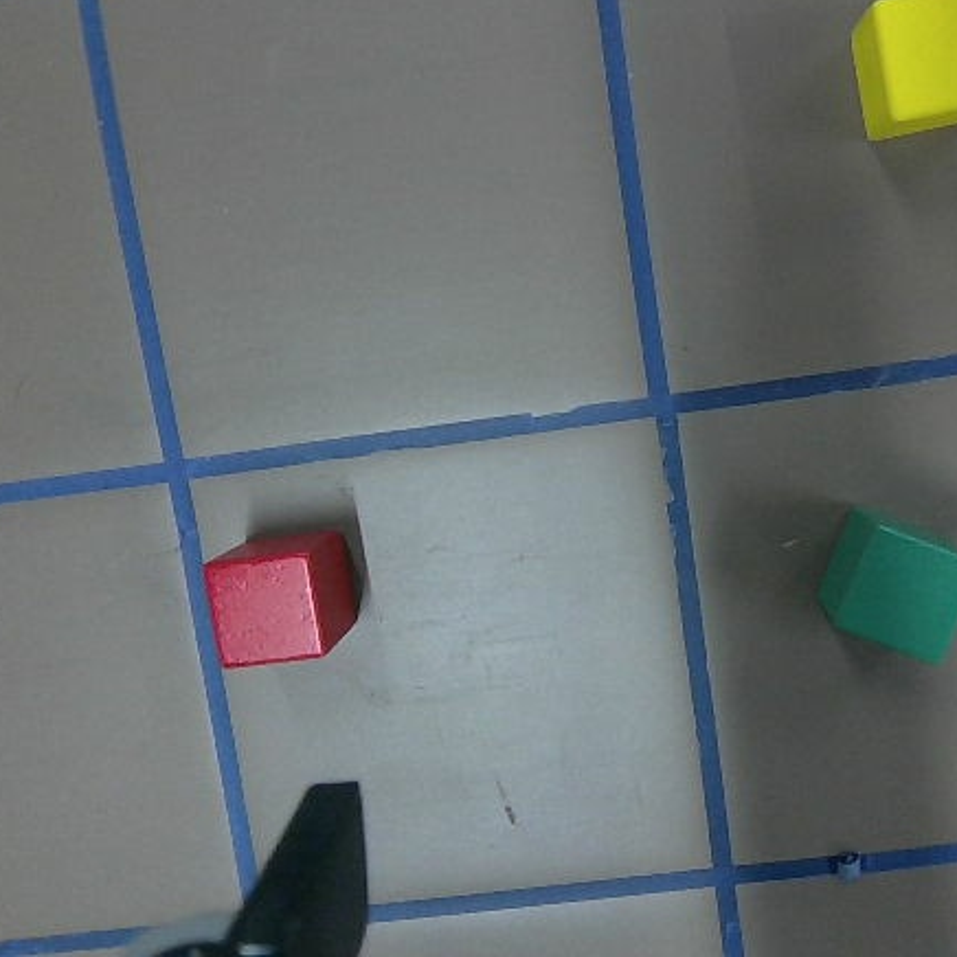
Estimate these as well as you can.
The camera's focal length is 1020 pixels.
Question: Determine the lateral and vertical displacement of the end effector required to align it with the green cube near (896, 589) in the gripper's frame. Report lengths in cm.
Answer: right by 12.4 / down by 4.2

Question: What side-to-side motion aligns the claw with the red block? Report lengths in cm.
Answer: left by 15.0

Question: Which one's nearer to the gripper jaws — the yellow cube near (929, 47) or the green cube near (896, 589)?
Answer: green cube

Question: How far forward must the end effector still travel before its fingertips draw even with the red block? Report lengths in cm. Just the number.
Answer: 29.2

